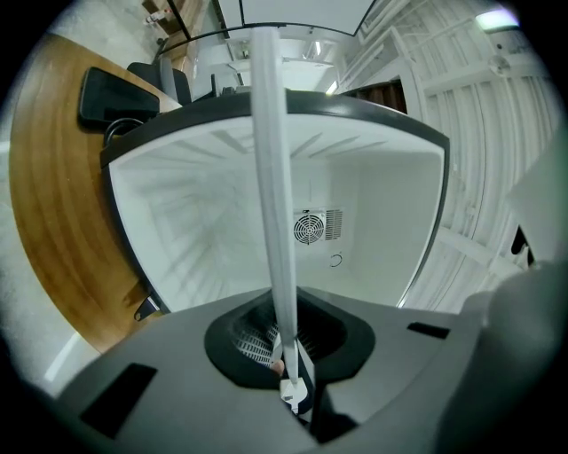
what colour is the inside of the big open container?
white
In this image, which is closer: pixel 238,186 or pixel 351,246? Tell me briefly.
Pixel 238,186, by the look of it.
the depth at the round fan grille near 313,228? A rough figure will do. Tell me briefly.
About 351 millimeters.
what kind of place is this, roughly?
it's an indoor space with a wooden tabletop and a white-walled bin in view.
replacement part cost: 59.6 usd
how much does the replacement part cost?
59.6 usd
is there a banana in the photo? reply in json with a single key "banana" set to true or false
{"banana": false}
